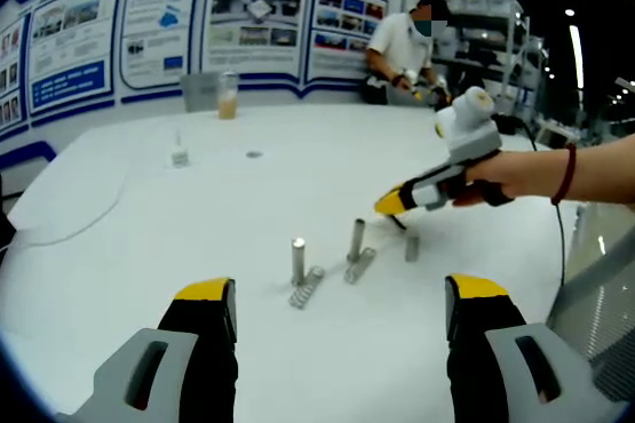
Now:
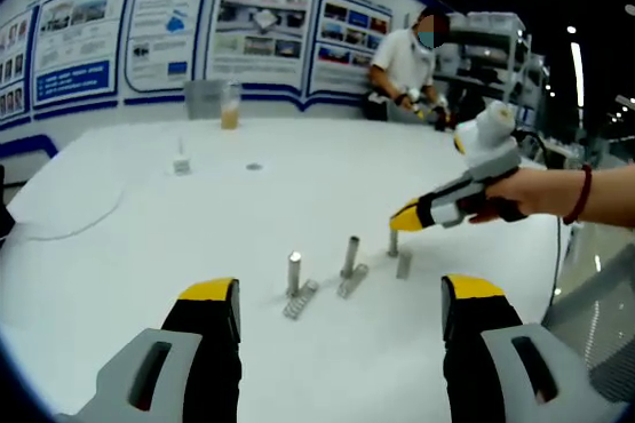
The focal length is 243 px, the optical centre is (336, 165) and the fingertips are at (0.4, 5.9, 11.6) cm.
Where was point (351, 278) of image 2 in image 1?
[358, 262]
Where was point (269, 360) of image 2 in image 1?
[273, 352]
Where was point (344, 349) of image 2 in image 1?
[353, 337]
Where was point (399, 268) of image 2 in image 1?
[408, 250]
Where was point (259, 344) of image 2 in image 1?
[262, 336]
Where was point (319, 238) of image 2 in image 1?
[321, 223]
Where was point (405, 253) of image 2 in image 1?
[412, 234]
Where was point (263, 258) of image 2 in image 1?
[264, 249]
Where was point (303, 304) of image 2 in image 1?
[309, 292]
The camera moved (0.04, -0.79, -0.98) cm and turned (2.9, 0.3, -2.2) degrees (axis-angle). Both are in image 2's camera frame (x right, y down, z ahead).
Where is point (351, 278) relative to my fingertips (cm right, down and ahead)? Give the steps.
Match in image 1: (358, 262)
Lens distortion: small
Corrected for the turn = (358, 262) rotated by (-2.9, -0.3, 2.2) degrees = (353, 277)
Disparity in x = 353 - 351 = 2 px, too small to triangulate
Estimated depth ≈ 27.2 cm
Right of the camera ≈ 1.8 cm
Down from the camera ≈ 13.7 cm
Offset = (right, down, depth) - fingertips = (1.8, 13.7, 27.2) - (0.4, 5.9, 11.6) = (1.4, 7.8, 15.6) cm
Between the fingers? no
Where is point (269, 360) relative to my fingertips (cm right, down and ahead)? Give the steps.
Match in image 1: (273, 352)
Lens distortion: too large to triangulate
Estimated depth ≈ 15.7 cm
Right of the camera ≈ -5.9 cm
Down from the camera ≈ 17.2 cm
Offset = (right, down, depth) - fingertips = (-5.9, 17.2, 15.7) - (0.4, 5.9, 11.6) = (-6.3, 11.3, 4.1) cm
Between the fingers? no
